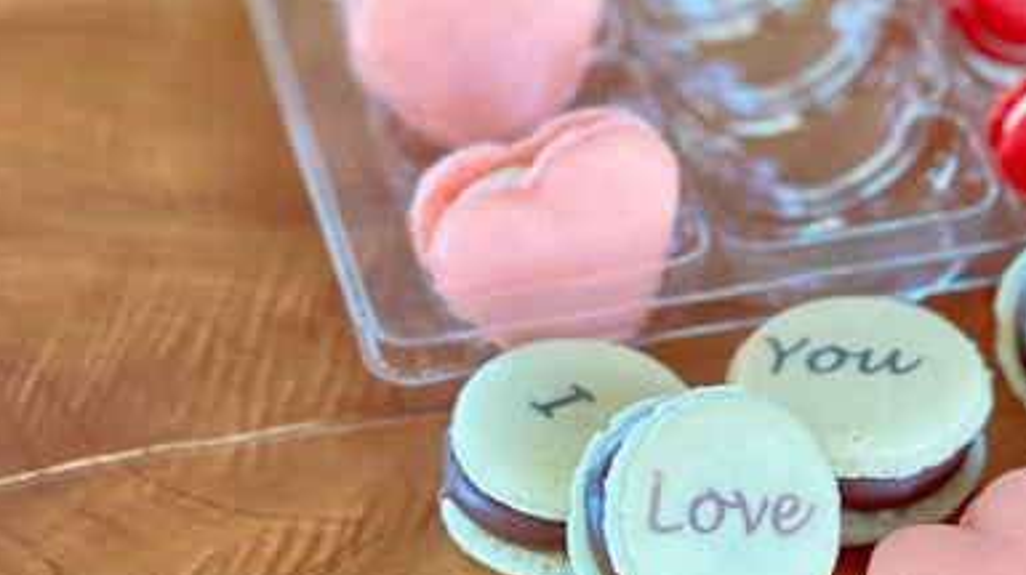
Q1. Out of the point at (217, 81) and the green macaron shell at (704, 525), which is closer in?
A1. The green macaron shell at (704, 525) is closest.

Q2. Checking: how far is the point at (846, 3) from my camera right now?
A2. The depth is 0.602 m.

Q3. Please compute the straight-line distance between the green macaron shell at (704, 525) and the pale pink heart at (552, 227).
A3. Close to 0.074 m.

